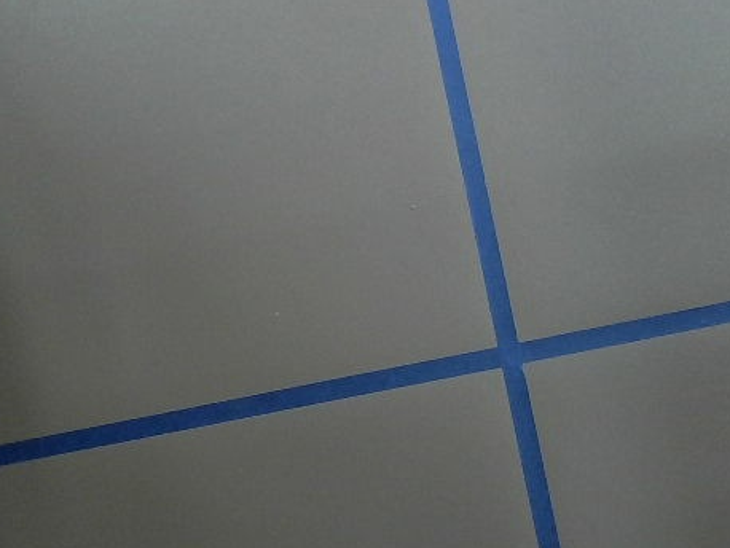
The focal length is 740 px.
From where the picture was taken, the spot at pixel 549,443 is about 0.342 m away.
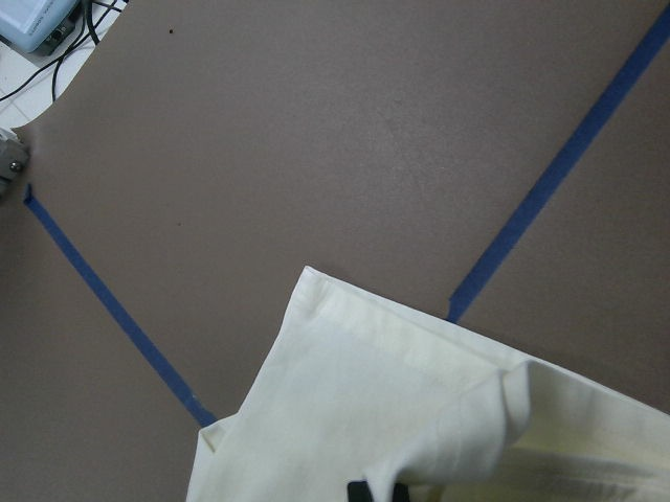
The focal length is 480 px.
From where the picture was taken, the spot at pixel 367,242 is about 0.271 m away.
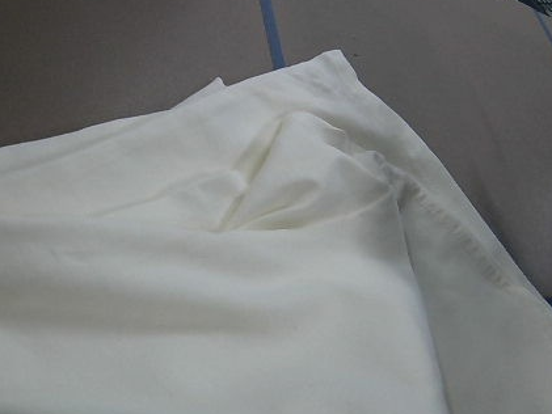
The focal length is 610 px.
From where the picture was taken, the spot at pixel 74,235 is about 0.204 m away.
